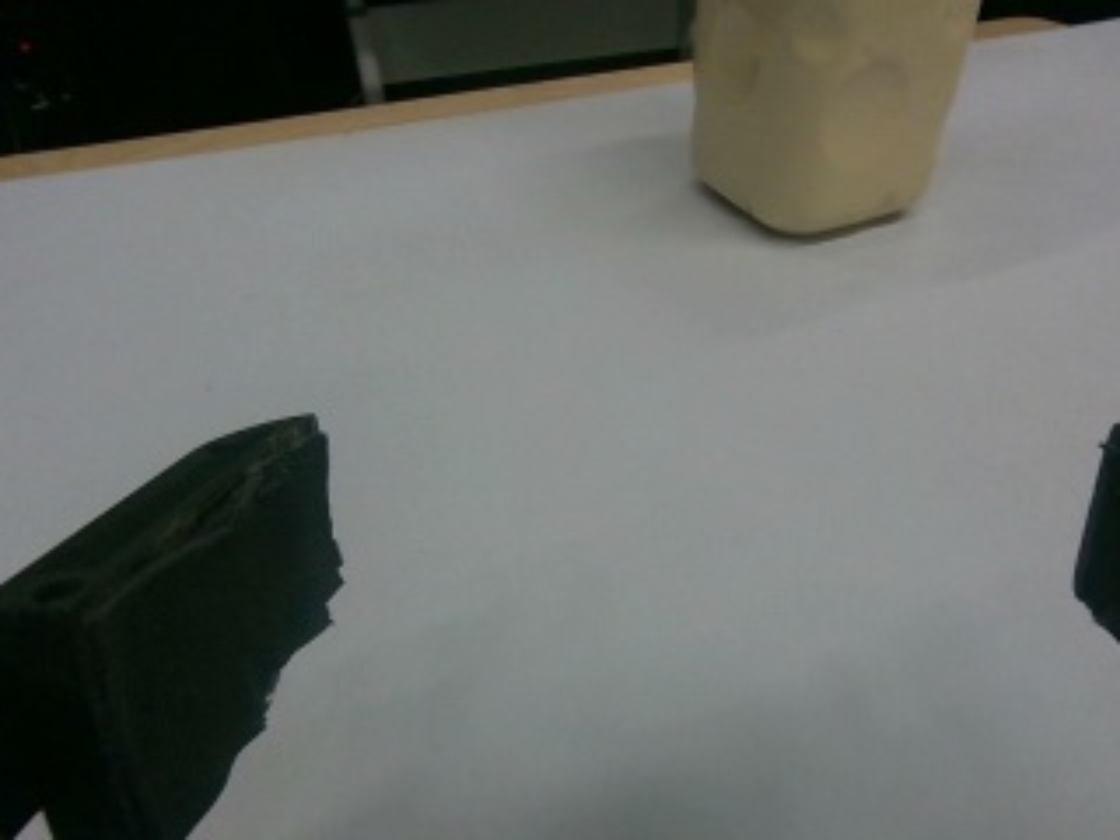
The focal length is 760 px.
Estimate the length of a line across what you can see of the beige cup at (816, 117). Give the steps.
Physical size ~ 9.3 cm
Edge pixels: (698, 117), (943, 117)
Apparent size = 943 - 698 = 245 px
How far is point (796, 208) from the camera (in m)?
0.288
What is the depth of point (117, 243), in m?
0.299
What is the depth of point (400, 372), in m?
0.237
